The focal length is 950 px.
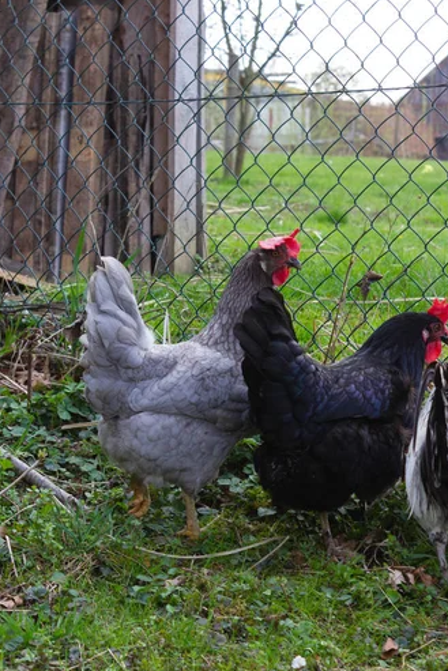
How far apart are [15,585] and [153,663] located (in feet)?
1.95

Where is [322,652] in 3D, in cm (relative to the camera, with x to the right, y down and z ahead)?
(28, 90, 268)

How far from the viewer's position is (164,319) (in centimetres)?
451

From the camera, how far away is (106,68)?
586cm

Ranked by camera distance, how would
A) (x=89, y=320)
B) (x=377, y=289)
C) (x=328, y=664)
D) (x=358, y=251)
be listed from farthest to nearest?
(x=358, y=251) > (x=377, y=289) > (x=89, y=320) > (x=328, y=664)

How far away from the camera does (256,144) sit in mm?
17445

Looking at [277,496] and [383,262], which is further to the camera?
[383,262]

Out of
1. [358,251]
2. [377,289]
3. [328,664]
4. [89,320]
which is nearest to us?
[328,664]

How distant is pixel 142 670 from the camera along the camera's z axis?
100 inches

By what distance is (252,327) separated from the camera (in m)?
3.19

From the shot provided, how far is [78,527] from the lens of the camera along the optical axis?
3.19 metres

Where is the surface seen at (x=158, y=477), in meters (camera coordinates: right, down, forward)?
(-0.24, 0.51, 3.43)

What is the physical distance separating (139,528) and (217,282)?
2.49 m

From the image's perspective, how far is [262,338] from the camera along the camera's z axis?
319cm

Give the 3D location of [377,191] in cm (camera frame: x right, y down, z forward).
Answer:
(178, -167, 1100)

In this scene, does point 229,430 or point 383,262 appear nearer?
point 229,430

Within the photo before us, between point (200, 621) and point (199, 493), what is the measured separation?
1009 millimetres

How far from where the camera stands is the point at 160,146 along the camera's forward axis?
5801 millimetres

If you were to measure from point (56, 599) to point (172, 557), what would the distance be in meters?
0.49

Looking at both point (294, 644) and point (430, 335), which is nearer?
point (294, 644)

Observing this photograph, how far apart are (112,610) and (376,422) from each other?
1.16m

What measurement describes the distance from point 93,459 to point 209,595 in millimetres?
1101

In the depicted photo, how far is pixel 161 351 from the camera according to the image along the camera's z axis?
3.51m
